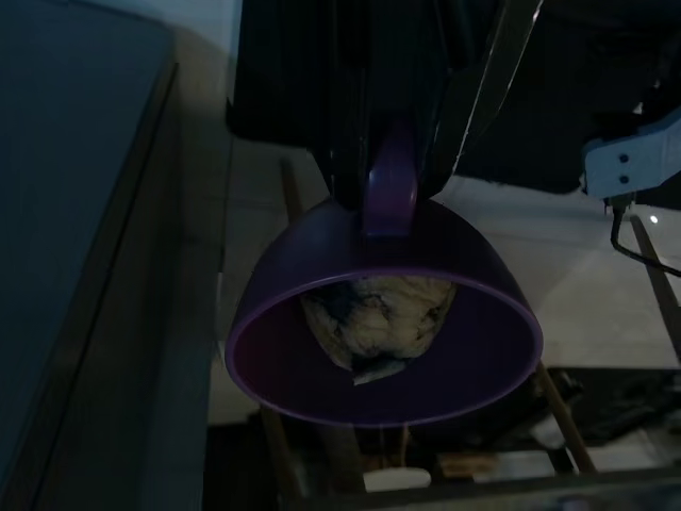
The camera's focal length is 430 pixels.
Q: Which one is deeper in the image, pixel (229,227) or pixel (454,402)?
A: pixel (229,227)
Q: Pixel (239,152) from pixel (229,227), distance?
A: approx. 16 cm
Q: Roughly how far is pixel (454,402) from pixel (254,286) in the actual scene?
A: approx. 8 cm
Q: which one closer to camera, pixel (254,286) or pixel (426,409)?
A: pixel (254,286)
